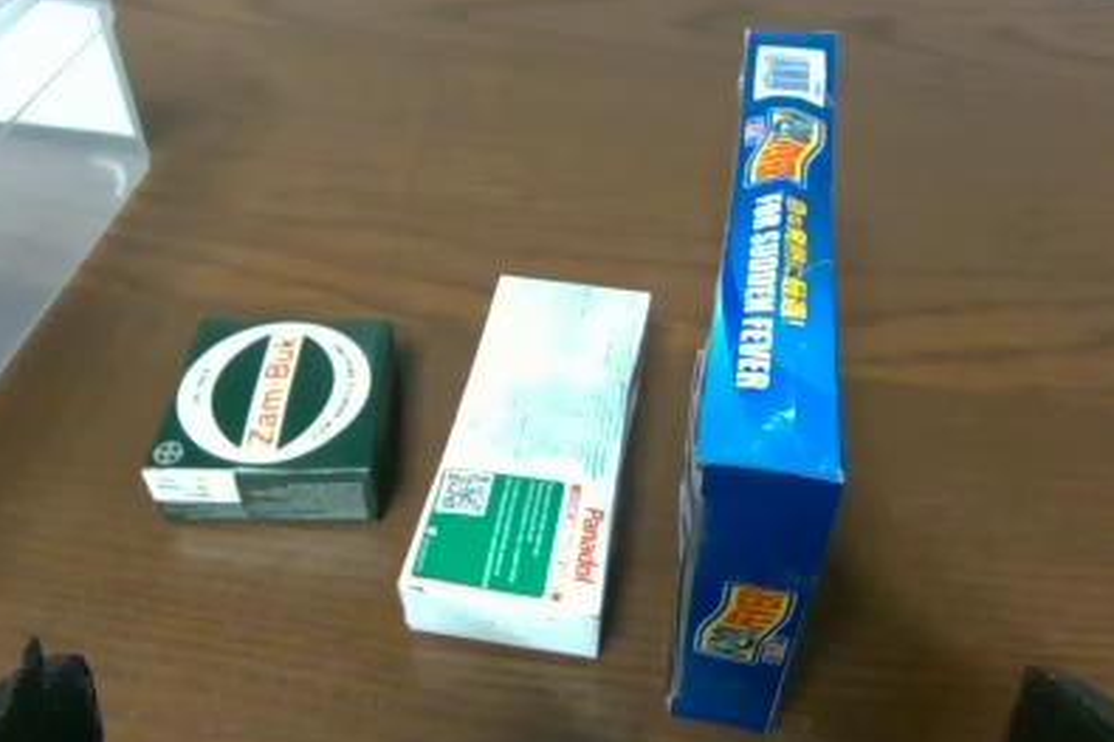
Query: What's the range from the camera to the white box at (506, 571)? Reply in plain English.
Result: Maybe 230 mm.
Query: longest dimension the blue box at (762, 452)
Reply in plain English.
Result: close to 186 mm
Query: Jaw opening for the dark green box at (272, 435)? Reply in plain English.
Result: 63 mm wide.
